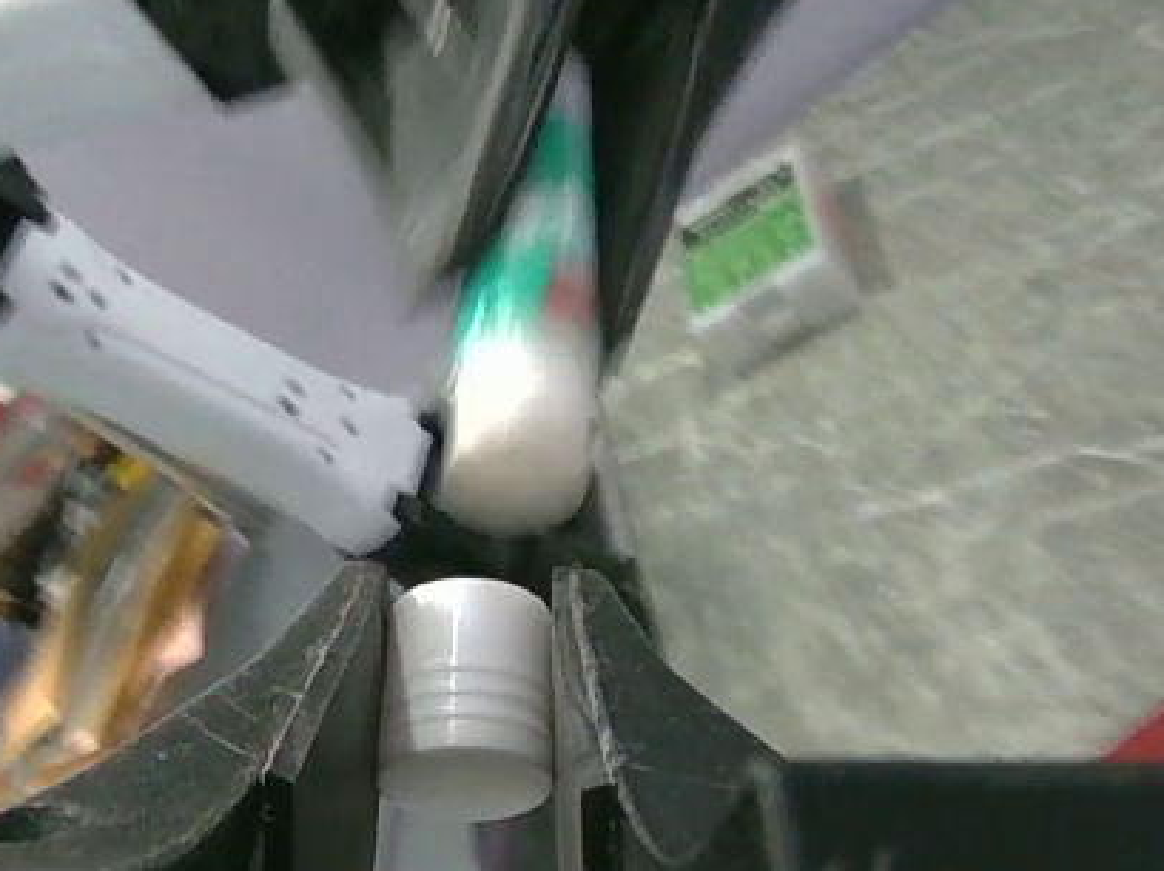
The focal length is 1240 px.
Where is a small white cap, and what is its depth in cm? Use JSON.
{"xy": [465, 735], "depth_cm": 12.7}
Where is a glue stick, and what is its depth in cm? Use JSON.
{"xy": [516, 471], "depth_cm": 14.8}
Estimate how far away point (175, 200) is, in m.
0.805
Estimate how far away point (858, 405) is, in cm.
62.3
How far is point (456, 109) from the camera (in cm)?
17.7
